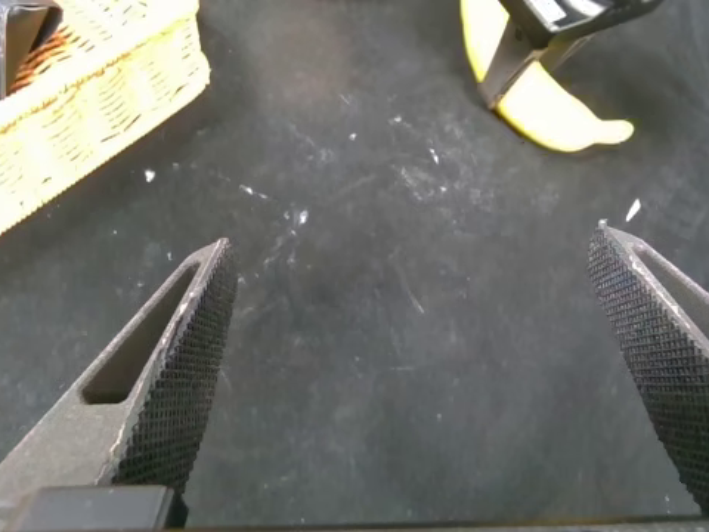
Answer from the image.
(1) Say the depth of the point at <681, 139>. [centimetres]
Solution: around 36cm
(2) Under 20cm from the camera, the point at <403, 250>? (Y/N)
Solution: N
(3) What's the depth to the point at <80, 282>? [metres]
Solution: around 0.25m
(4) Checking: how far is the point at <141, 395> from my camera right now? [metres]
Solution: around 0.07m
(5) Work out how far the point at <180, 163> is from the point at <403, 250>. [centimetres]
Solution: around 14cm
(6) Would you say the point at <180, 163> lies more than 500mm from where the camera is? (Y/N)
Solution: N
